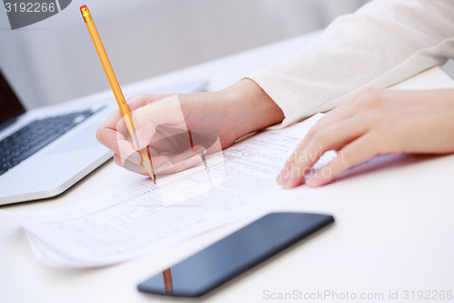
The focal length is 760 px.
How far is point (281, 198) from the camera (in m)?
0.560
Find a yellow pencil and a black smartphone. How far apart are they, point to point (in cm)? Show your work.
Yellow pencil: at (114, 84), depth: about 66.0 cm
Black smartphone: at (234, 253), depth: about 49.5 cm
Difference across the image: about 16.1 cm
Depth difference = 66.0 - 49.5 = 16.5 cm
Straight-line distance = sqrt(difference across the image^2 + depth difference^2) = sqrt(16.1^2 + 16.5^2) = 23.1 cm
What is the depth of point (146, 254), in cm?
53.6
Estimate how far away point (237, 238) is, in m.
0.510
